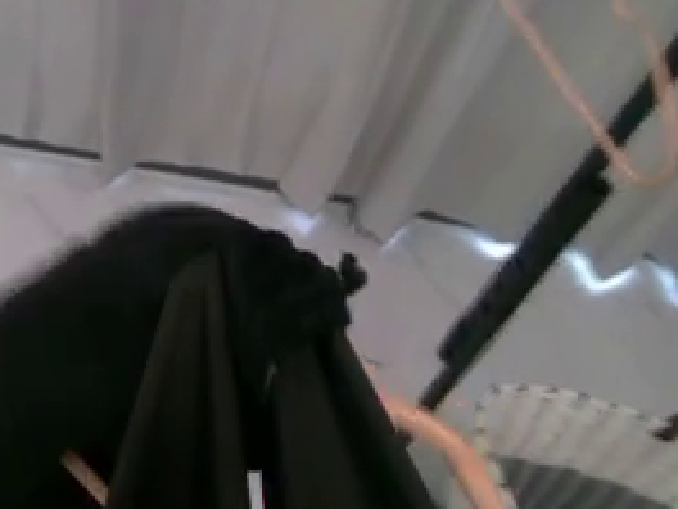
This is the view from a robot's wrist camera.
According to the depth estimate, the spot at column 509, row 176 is 1.7 m from the camera.
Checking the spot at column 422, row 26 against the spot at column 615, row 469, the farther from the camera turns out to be the spot at column 422, row 26.
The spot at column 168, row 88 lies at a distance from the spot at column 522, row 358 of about 0.8 m.
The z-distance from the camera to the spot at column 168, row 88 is 1.5 m.
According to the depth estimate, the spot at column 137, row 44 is 1.4 m from the camera.
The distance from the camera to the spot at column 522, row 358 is 1.7 m.
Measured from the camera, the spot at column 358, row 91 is 1.5 m away.
